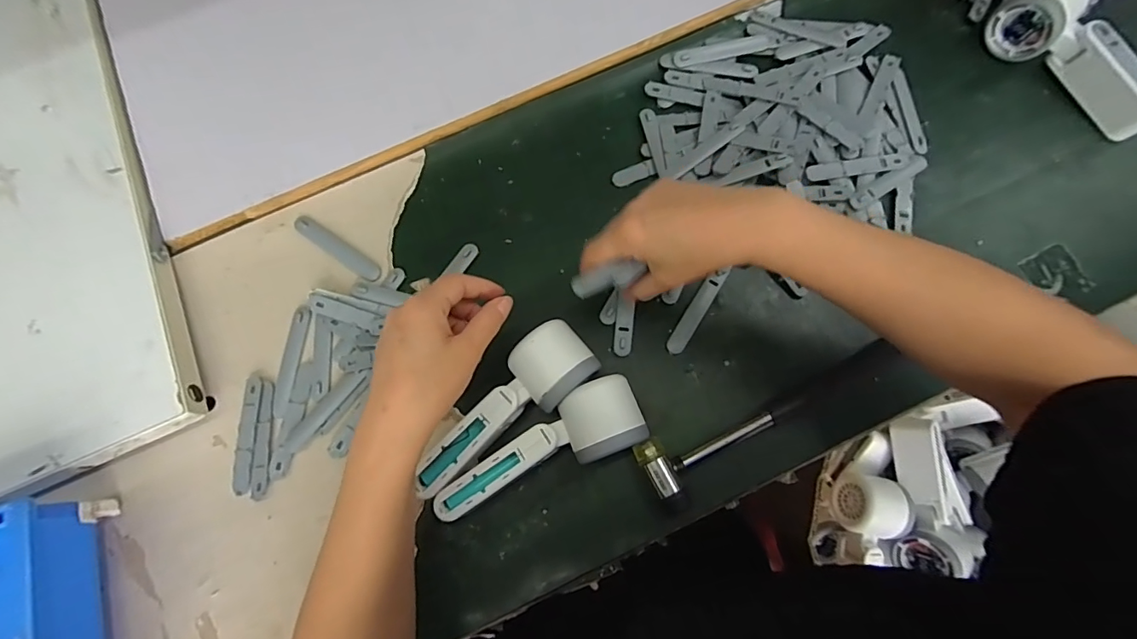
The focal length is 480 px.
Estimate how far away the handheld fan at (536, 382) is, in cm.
38.0
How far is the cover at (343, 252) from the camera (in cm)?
44.2
